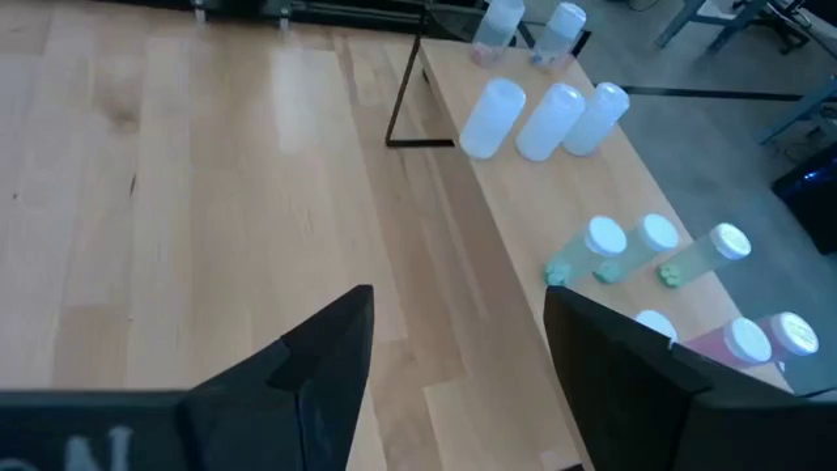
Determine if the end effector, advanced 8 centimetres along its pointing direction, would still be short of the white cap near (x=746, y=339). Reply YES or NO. YES
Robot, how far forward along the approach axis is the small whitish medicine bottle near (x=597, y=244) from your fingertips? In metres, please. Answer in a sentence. The forward distance from the fingertips along the approach axis to the small whitish medicine bottle near (x=597, y=244) is 0.145 metres.
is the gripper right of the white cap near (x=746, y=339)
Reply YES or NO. NO
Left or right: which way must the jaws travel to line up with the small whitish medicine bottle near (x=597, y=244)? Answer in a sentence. In this image, the small whitish medicine bottle near (x=597, y=244) sits on the gripper's right.
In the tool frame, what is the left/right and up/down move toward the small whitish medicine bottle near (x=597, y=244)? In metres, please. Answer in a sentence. To center the small whitish medicine bottle near (x=597, y=244) on the tool axis, the gripper moves 0.099 metres right and 0.043 metres down.
